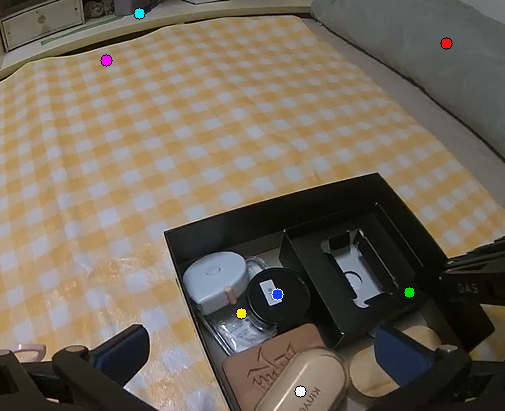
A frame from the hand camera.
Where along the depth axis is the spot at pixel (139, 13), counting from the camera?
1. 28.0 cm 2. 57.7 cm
2
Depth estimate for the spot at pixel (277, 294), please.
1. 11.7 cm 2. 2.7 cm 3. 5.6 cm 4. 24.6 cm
4
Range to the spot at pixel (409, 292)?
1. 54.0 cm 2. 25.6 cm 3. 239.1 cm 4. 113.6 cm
2
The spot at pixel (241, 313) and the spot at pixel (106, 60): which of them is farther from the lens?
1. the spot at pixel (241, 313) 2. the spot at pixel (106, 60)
2
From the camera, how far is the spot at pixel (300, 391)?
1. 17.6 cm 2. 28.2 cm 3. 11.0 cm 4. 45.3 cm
1
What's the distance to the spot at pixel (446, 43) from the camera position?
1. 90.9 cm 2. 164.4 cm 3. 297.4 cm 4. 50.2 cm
4
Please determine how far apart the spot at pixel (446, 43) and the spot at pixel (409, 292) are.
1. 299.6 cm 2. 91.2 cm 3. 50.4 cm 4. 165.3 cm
3
